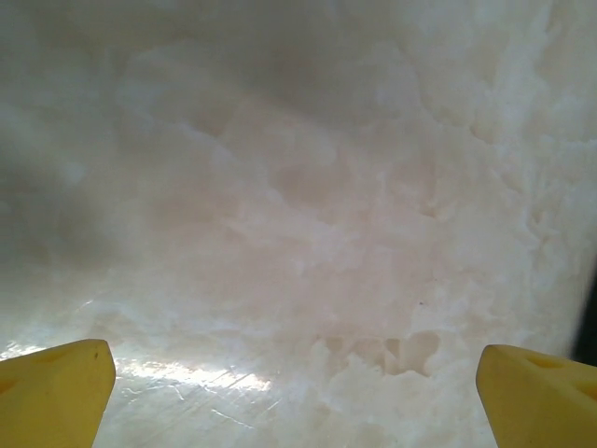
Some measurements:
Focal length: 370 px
Operator: How much further from the camera does point (502, 100) appear to be than point (277, 54)? Tell me briefly.
Robot: 0.05 meters more distance.
Operator: Which is nearer to the camera, would you say: point (415, 193) or point (266, 104)? Answer in a sentence.
Robot: Point (266, 104) is the nearer one.
Operator: Range to point (227, 358)? Answer in a sentence.
Robot: I'd say 0.15 meters.
Operator: How much farther away does point (319, 153) sit than point (48, 38)? Answer in a sentence.
Robot: Depth difference is 0.04 meters.
Operator: In three-dimensional space, how far apart are point (266, 104) and point (502, 100)? Tell me briefly.
Robot: Roughly 0.12 meters in a straight line.
